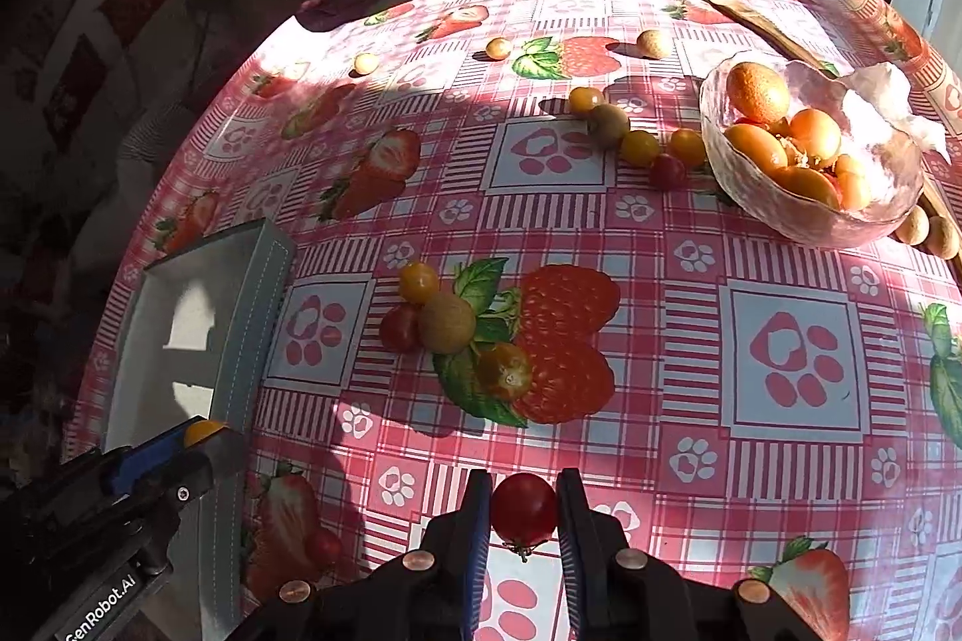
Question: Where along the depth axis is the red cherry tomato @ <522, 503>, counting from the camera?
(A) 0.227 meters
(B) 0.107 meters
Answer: (B) 0.107 meters

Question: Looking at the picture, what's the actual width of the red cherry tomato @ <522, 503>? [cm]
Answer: 2.1 centimeters

